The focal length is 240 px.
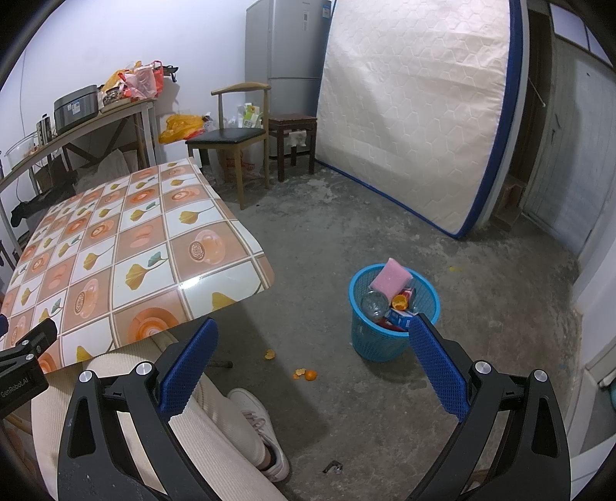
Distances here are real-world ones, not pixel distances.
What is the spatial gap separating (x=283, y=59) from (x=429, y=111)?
1.259 meters

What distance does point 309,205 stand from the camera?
54.20 inches

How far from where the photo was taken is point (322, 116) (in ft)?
5.758

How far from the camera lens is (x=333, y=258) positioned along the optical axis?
3.407ft

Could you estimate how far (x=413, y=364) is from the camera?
2.172ft

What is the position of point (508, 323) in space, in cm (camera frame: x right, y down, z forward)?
(87.6, 31.1, 77.1)

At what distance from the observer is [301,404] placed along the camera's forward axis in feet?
1.855

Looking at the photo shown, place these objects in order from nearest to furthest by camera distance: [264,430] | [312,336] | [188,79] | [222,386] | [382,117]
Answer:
[264,430] < [222,386] < [312,336] < [382,117] < [188,79]

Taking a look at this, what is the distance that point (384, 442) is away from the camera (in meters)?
0.473

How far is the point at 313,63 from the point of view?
1575 mm

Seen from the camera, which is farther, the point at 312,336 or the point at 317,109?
the point at 317,109

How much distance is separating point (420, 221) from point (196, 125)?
6.546ft

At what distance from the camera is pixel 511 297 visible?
0.882 m

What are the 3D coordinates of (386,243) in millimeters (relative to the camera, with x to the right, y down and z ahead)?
(363, -54, 1148)

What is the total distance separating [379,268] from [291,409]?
0.480 metres

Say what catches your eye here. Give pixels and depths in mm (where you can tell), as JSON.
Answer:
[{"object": "blue bin", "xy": [392, 339], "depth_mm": 511}, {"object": "clear bottle", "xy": [374, 304]}, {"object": "pink sponge", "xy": [389, 278], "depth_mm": 583}, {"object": "floor", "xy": [385, 231], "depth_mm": 1225}]

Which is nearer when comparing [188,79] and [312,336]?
[312,336]

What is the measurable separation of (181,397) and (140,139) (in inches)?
77.48
